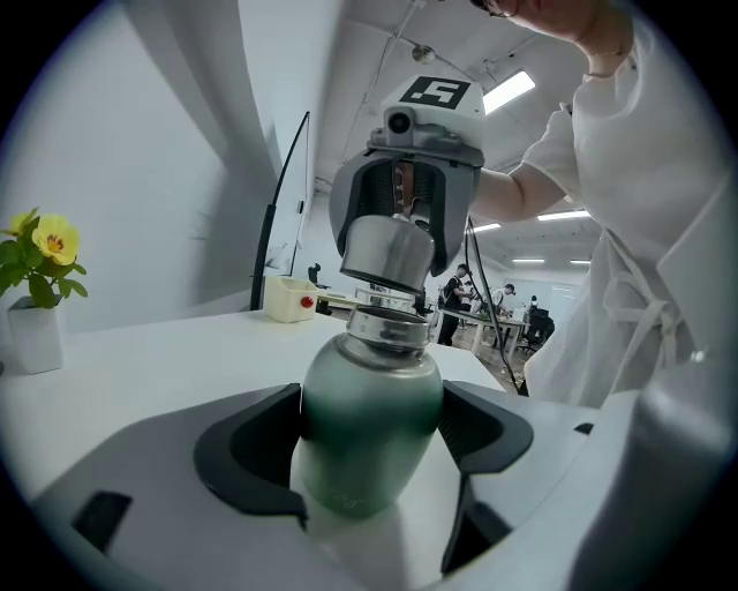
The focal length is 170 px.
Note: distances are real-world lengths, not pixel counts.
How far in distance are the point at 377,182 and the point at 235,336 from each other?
0.325m

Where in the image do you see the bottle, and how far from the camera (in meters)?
[369, 399], 0.074 meters

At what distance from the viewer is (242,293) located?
1280 mm

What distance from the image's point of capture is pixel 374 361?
0.262 feet

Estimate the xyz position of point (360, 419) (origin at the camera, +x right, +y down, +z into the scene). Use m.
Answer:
(-0.005, 0.058, 0.072)

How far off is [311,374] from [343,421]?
0.103ft

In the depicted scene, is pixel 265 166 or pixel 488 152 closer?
pixel 265 166

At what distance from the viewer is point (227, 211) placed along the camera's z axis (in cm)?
76.8

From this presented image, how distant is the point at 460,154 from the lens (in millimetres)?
107

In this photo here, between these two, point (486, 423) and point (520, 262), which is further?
point (520, 262)

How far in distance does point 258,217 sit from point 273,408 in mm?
1667

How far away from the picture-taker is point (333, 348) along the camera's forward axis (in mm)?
91

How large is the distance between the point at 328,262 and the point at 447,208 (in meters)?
4.802

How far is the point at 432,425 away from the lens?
0.268 ft

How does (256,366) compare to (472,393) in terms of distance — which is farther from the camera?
(256,366)

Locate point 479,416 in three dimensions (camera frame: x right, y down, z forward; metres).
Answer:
(0.052, 0.057, 0.065)

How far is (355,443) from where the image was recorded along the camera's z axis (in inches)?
2.83

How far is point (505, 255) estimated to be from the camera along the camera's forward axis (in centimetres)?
439.7
